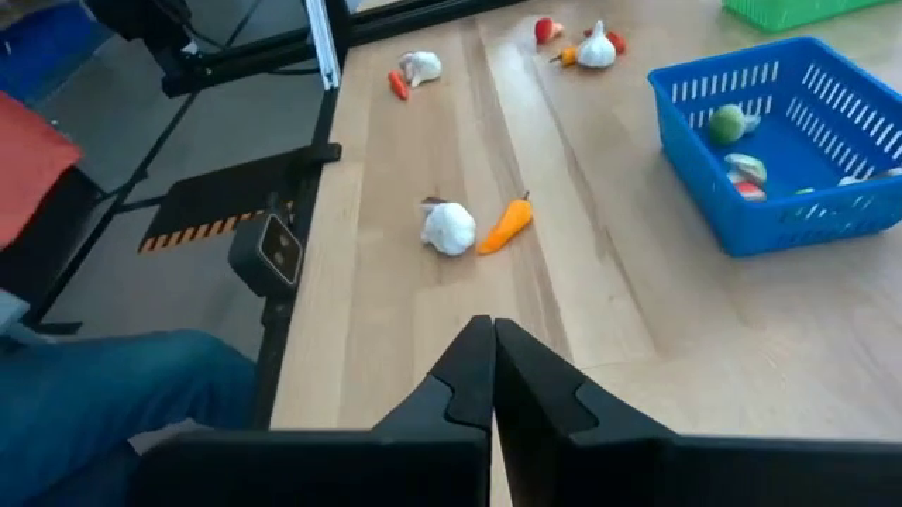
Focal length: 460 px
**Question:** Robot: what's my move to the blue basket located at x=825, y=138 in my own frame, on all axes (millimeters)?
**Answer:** Move the gripper 240 millimeters to the right, 23 millimeters up and 221 millimeters forward.

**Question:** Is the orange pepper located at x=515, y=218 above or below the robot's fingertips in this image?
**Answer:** The orange pepper located at x=515, y=218 appears above the robot's fingertips in the image.

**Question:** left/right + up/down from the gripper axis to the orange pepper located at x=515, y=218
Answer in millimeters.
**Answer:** To line the gripper up with the orange pepper located at x=515, y=218 in its own frame, it should move 33 millimeters to the right and 34 millimeters down.

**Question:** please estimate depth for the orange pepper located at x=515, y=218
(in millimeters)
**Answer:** 329 millimeters from the camera.

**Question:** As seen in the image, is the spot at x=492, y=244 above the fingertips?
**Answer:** Yes.

